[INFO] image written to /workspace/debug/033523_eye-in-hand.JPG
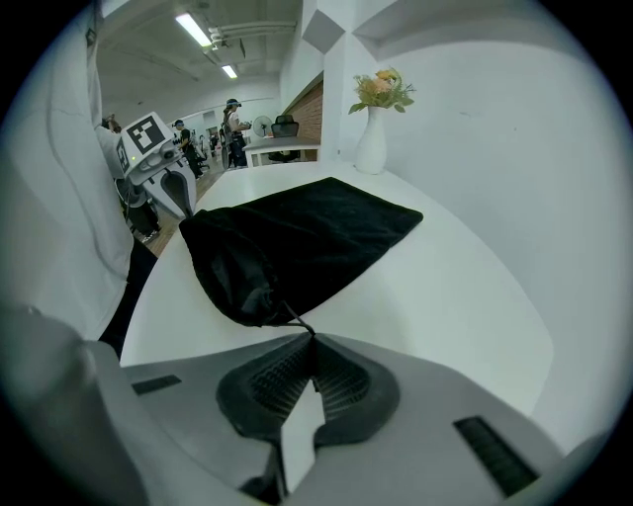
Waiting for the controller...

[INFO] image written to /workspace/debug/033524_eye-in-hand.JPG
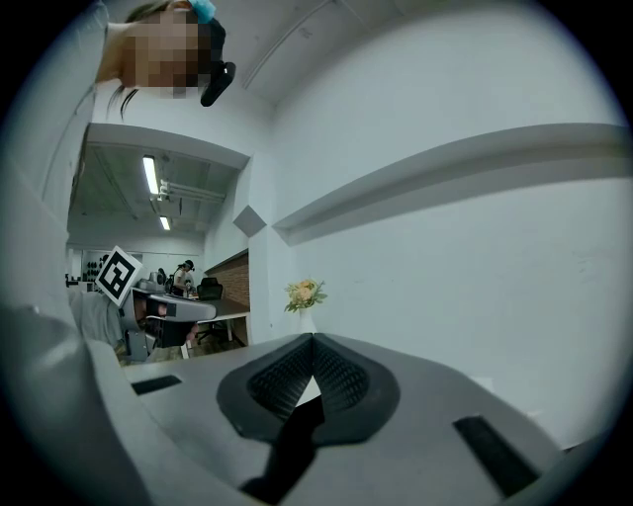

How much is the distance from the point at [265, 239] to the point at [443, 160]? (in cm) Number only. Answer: 113.7
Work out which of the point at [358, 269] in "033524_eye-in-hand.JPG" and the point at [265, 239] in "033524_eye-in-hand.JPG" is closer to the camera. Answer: point at [358, 269] in "033524_eye-in-hand.JPG"
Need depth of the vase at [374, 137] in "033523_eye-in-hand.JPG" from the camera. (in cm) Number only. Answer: 35.8
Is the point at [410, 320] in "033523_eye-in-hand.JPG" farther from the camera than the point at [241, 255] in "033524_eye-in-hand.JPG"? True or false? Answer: False
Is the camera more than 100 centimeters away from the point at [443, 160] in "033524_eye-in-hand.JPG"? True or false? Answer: False
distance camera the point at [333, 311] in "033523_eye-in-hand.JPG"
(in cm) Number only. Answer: 13.0
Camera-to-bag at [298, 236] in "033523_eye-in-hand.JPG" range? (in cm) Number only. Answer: 19.2
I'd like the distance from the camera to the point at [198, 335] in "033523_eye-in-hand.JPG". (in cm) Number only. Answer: 10.9
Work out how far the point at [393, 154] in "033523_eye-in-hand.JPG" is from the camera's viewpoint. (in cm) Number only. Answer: 62.1
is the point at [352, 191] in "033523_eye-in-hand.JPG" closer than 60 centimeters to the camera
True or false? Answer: True
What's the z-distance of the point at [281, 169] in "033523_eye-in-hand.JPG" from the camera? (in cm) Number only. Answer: 44.5
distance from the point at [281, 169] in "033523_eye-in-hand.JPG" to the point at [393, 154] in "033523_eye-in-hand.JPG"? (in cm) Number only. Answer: 57.9
